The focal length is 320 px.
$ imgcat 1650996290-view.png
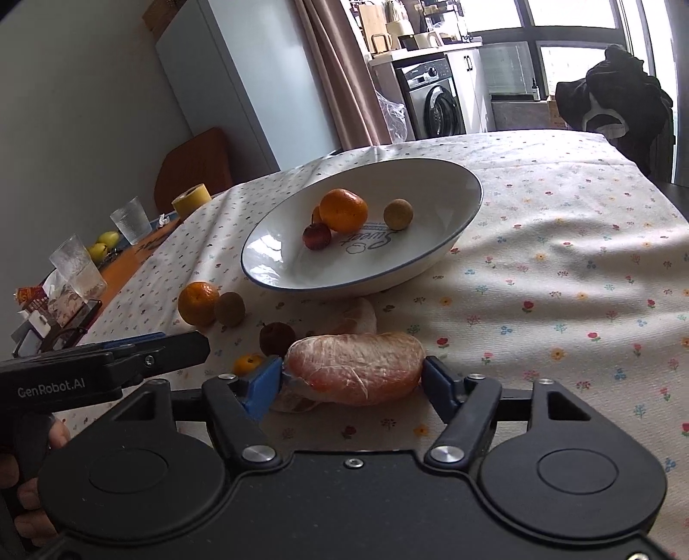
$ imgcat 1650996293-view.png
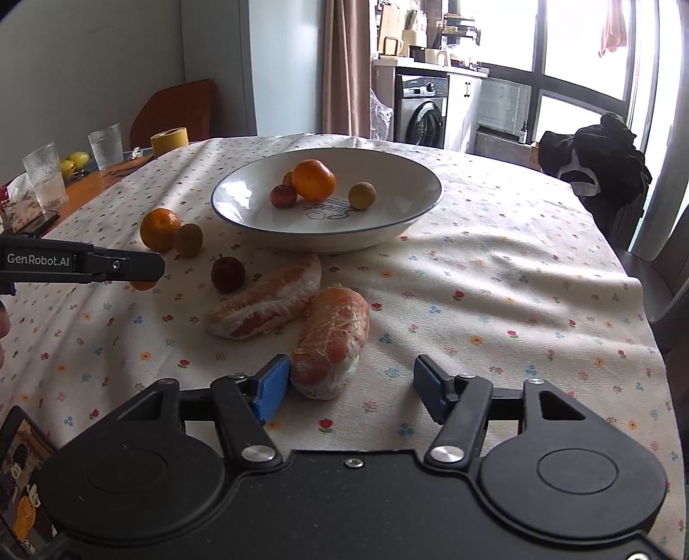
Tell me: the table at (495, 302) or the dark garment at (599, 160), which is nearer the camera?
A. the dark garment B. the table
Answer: B
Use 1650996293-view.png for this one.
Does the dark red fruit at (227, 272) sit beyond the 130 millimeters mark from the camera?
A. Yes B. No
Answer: A
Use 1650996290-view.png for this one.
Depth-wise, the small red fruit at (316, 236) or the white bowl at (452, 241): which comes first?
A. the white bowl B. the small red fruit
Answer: A
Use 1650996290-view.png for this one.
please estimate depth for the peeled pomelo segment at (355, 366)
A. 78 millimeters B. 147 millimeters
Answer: B
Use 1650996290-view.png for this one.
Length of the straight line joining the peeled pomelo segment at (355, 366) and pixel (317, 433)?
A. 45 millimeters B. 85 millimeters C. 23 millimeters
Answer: A
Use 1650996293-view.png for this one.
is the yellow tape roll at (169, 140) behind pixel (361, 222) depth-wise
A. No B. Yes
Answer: B
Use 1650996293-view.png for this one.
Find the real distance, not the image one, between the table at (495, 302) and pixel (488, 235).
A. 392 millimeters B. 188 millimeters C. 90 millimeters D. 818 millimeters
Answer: C
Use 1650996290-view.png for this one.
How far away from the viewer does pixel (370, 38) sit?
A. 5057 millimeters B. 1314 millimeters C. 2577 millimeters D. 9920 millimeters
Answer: B
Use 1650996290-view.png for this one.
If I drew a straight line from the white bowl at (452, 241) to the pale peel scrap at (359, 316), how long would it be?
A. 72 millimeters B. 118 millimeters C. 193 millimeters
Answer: A
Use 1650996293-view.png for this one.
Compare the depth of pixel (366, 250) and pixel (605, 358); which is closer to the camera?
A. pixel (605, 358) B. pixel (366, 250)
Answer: A
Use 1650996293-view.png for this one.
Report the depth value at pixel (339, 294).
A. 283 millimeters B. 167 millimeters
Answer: B
